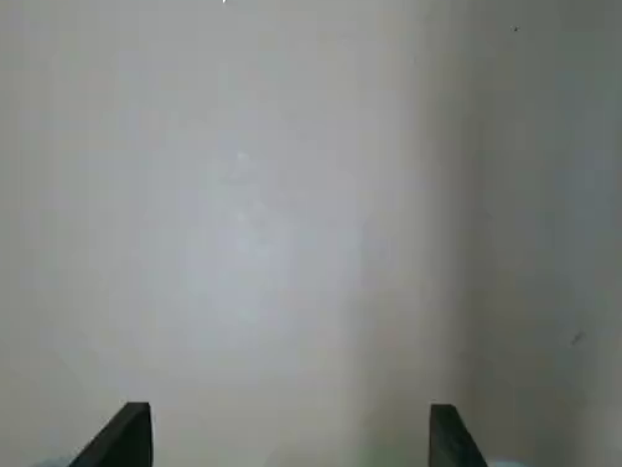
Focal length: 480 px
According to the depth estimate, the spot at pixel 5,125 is 605mm from the camera.
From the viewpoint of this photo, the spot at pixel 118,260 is 631mm away.
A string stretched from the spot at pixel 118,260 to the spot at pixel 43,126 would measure 187mm.
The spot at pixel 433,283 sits 610mm from the camera.
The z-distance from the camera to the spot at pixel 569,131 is 563mm.
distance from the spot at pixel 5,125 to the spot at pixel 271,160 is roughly 335mm
